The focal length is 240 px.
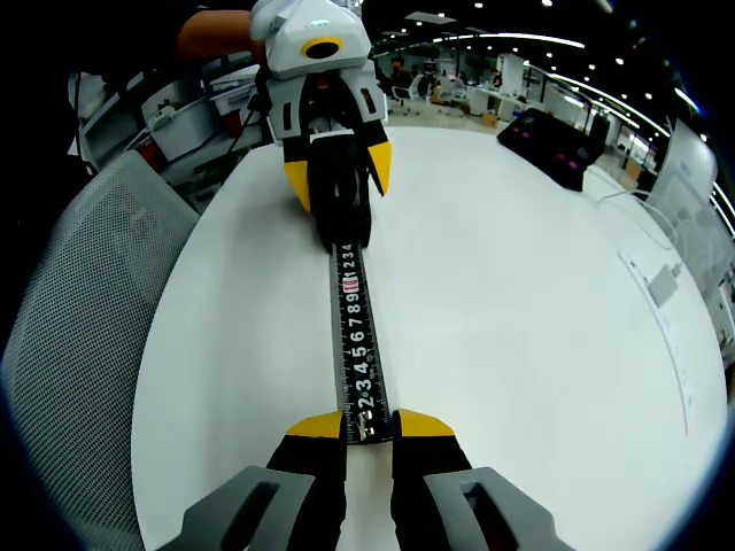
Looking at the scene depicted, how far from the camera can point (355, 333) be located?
14.8 centimetres

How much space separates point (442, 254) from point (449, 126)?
10.843 ft

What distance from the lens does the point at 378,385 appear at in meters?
0.125

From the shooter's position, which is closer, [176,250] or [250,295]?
[250,295]

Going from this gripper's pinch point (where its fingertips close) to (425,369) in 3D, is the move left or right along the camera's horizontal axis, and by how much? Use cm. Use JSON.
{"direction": "right", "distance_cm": 3.0}

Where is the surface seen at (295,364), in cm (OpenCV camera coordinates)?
(-4.8, 4.7, 14.7)

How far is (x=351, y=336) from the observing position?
0.146 metres

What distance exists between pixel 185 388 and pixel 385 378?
0.148m

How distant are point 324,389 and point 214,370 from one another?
3.34 inches

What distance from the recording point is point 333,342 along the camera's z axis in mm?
154

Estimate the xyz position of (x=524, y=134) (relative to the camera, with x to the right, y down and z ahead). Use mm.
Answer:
(336, -344, 371)

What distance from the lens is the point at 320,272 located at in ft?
0.640

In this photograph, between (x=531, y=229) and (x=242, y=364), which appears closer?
(x=242, y=364)

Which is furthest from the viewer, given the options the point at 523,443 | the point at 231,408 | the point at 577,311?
the point at 577,311

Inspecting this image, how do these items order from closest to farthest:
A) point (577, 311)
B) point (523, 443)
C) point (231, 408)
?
point (523, 443) < point (231, 408) < point (577, 311)

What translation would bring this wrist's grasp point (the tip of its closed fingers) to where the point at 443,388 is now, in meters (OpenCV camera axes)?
(0.040, -0.004, 0.008)

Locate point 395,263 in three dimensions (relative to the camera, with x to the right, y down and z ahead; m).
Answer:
(0.020, -0.023, 0.198)

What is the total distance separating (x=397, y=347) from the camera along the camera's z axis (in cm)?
15.2

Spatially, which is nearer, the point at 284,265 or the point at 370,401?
the point at 370,401

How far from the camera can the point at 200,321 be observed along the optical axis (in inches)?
6.63

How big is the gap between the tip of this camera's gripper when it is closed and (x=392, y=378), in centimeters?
1.9

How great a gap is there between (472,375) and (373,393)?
0.064m

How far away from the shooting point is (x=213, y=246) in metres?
0.232

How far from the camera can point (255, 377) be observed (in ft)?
0.461

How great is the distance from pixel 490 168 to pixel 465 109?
14.913 feet

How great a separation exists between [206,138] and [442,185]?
1355 mm

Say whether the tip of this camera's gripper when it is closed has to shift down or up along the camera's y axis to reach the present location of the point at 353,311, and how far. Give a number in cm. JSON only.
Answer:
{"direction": "up", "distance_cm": 4.9}
